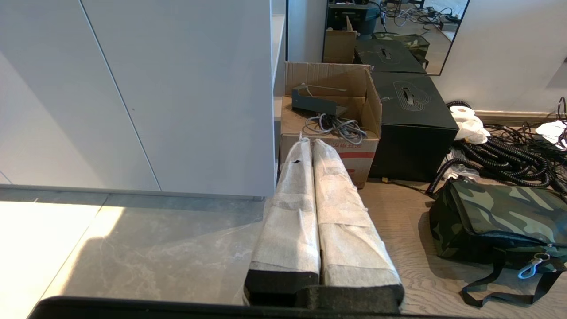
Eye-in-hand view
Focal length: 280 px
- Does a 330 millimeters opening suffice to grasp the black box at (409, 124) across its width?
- yep
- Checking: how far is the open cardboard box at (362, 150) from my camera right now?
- From the viewpoint of this photo, the open cardboard box at (362, 150) is 905 millimeters away.
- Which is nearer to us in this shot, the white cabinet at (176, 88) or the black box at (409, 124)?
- In this photo, of the white cabinet at (176, 88) and the black box at (409, 124), the one closer to the camera is the white cabinet.
